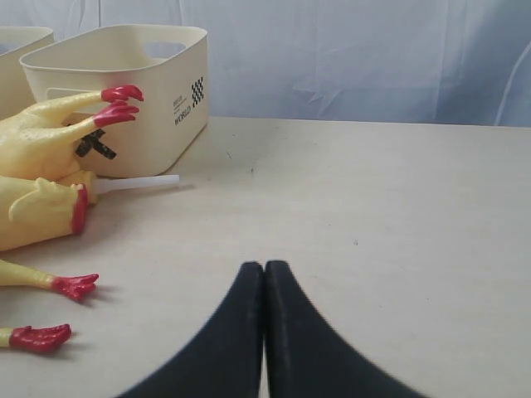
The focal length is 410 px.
Camera-to-chicken near [37, 145] range?
0.412 m
sideways offset the chicken near [37, 145] vs gripper
0.222 m left
